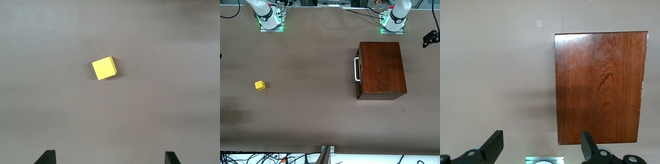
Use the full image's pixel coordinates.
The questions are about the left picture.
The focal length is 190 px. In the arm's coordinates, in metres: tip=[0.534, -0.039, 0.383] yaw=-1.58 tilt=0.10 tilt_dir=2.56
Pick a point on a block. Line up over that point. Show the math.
Block: pixel (104, 68)
Spot straight below the gripper: (126, 83)
Gap right in the image ≈ -0.054 m
Gap up in the image ≈ 0.049 m
Image right, in the arm's axes = (cos(yaw), sin(yaw)) = (cos(-1.58), sin(-1.58)) = (-0.009, -1.000)
Image up, in the arm's axes = (-sin(yaw), cos(yaw)) = (1.000, -0.009)
Move = gap right · image right + gap up · image up = -0.054 · (-0.009, -1.000) + 0.049 · (1.000, -0.009) = (0.049, 0.054) m
Target = tip + move = (0.534, -0.039) + (0.049, 0.054) = (0.583, 0.015) m
Length of the move = √(0.049² + 0.054²) = 0.073 m
Lined up to begin with (within 0.02 m)? 0.073 ≥ 0.02, so no
